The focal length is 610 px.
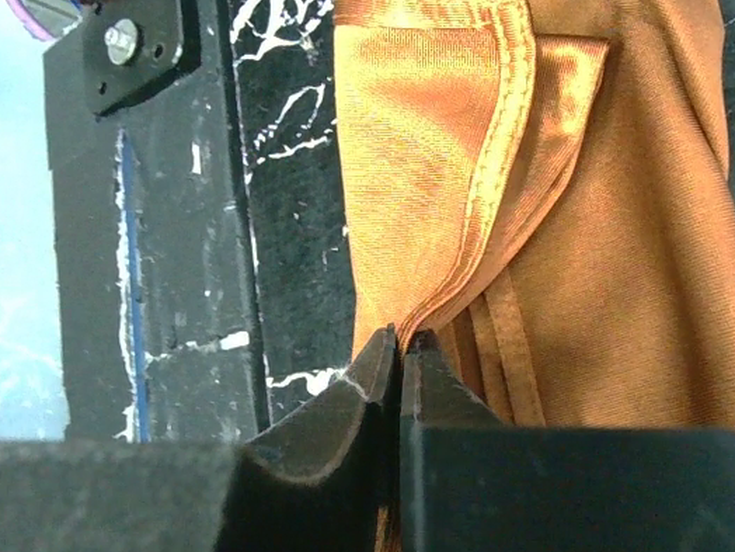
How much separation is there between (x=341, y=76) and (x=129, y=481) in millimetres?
135

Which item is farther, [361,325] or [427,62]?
[361,325]

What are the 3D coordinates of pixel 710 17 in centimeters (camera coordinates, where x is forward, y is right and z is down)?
(12.8, 7.7, -5.8)

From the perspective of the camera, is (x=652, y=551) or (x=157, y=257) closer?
(x=652, y=551)

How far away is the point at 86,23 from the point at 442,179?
23.7 cm

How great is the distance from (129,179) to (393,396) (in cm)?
20.7

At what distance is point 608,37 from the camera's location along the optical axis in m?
0.136

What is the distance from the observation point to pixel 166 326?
0.836 ft

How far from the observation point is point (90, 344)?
28.1cm

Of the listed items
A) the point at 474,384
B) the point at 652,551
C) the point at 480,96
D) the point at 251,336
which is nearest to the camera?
the point at 652,551

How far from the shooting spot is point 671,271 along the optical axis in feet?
0.426

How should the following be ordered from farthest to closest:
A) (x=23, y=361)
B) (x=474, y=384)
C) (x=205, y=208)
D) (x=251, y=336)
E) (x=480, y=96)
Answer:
(x=23, y=361), (x=205, y=208), (x=251, y=336), (x=474, y=384), (x=480, y=96)

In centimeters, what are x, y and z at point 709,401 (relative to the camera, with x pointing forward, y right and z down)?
(12.2, 7.3, 2.7)

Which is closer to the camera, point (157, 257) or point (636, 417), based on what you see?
point (636, 417)

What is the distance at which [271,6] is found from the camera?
227 mm

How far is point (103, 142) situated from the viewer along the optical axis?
0.288 metres

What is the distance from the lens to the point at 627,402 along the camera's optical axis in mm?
136

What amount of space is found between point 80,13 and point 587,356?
0.965 ft

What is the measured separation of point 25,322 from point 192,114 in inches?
5.78

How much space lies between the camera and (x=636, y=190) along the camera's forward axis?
0.445 feet

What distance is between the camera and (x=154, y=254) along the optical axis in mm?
262

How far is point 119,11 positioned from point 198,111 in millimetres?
73

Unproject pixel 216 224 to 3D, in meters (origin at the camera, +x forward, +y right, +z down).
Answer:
(0.241, -0.057, -0.020)
